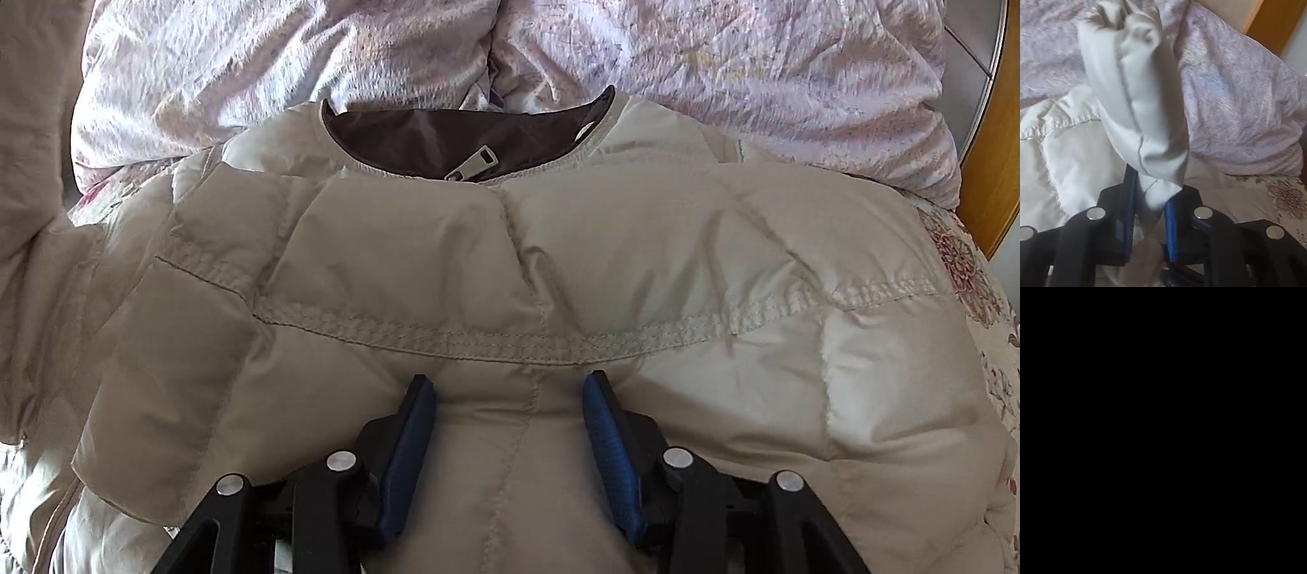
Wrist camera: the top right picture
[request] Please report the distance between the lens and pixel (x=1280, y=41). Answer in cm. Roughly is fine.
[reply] About 60 cm.
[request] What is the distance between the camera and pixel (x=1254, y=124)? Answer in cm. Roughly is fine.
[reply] It's roughly 54 cm from the lens.
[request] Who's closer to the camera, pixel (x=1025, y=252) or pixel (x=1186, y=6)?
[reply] Closer: pixel (x=1025, y=252)
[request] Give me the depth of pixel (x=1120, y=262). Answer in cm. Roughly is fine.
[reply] Depth: 7 cm.
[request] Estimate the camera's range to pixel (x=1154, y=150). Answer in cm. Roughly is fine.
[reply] Looks like 9 cm.
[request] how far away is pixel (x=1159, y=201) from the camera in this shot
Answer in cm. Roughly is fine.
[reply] Roughly 10 cm.
